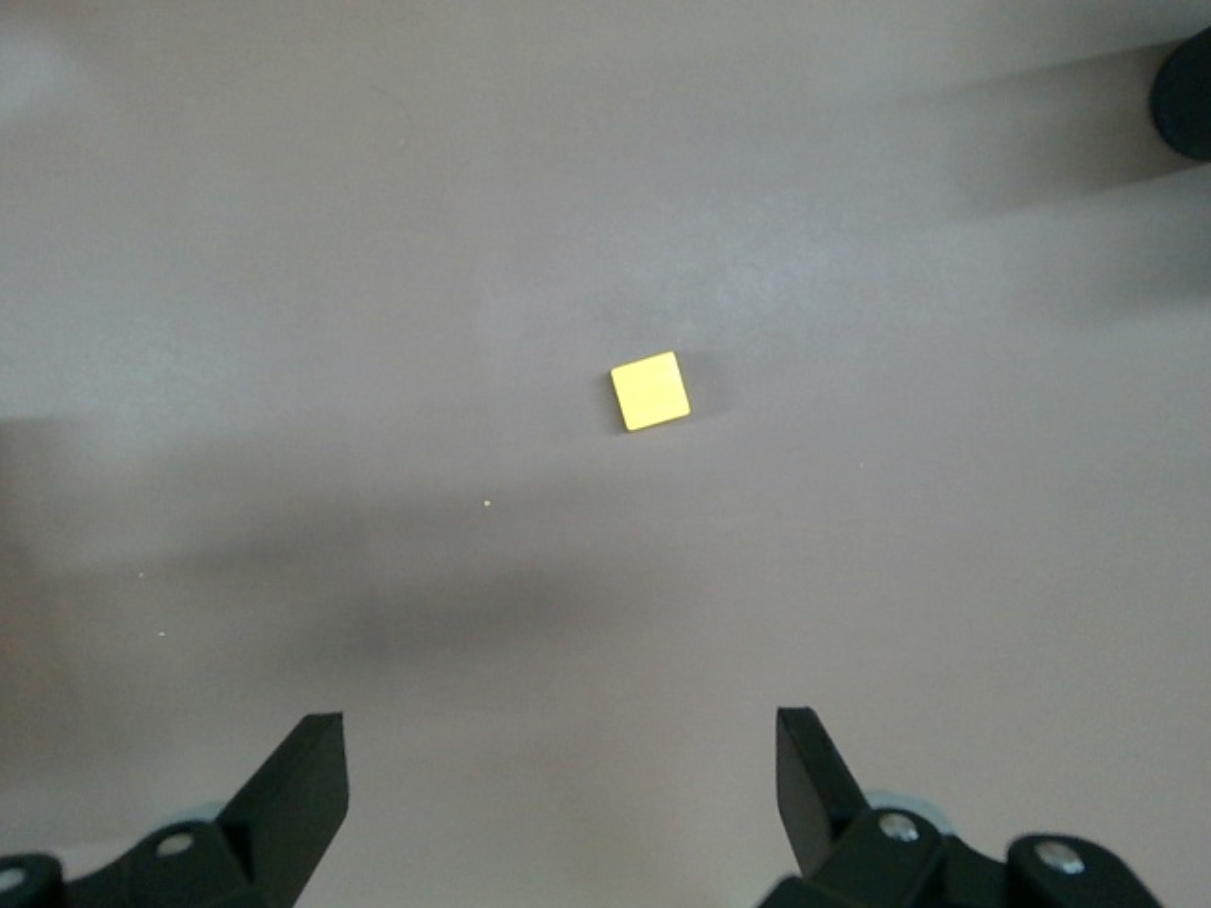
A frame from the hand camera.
Is the block at pixel [649, 394] small enough across to fit a 3 inches opening?

Yep

